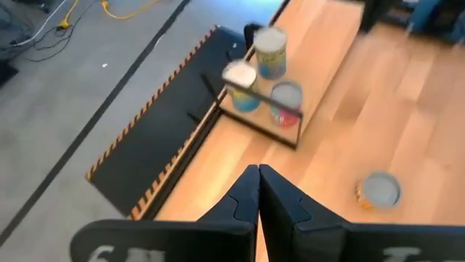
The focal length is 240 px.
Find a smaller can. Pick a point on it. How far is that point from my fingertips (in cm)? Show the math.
Where the fingertips would meet: pixel (256, 174), depth ≈ 11.0 cm
Smaller can: pixel (376, 188), depth ≈ 42.1 cm
Ahead = object depth − fingertip depth = 42.1 − 11.0 = 31.1 cm
Right of the fingertips ≈ 24.7 cm
Down from the fingertips ≈ 8.1 cm
Total distance = √(ahead² + right² + down²) = √(31.1² + 24.7² + 8.1²) = 40.5 cm
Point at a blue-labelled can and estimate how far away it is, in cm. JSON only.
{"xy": [240, 72], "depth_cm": 46.2}
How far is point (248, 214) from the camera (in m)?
0.06
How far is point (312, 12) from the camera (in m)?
0.61
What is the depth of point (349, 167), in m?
0.49
